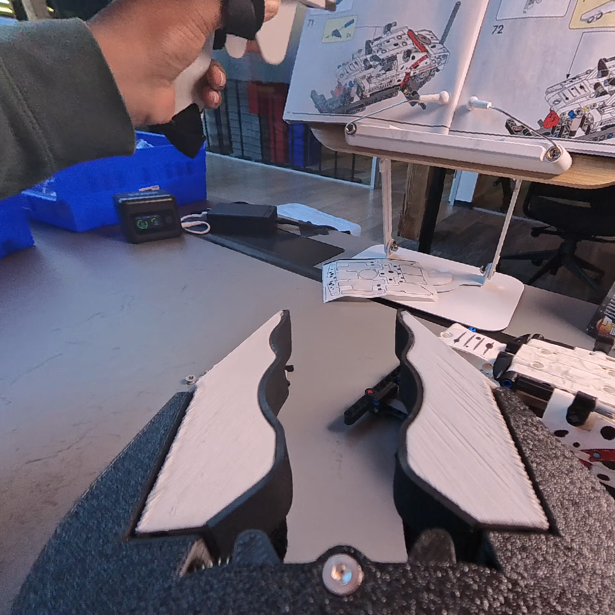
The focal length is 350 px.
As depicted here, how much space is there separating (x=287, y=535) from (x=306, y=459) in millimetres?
49

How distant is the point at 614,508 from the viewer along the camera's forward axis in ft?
0.178

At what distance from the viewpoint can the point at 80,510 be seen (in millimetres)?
65

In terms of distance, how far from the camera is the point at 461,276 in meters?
0.445

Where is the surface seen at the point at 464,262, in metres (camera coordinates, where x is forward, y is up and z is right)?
(2.331, 0.290, 1.095)

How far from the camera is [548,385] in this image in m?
0.155

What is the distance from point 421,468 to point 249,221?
1.848 ft

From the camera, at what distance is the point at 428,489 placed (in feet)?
0.202

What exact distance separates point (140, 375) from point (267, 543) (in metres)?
0.271

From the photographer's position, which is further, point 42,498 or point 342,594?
point 42,498

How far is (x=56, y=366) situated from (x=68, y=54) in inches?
8.55

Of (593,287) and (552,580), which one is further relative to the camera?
(593,287)

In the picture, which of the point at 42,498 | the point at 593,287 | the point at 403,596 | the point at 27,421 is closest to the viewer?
the point at 403,596

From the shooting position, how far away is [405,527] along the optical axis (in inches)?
6.84

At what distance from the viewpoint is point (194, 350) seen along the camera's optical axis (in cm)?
32.3

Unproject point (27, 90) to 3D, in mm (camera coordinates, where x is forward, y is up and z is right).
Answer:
(257, 128, -168)

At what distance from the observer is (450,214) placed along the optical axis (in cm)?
331.9
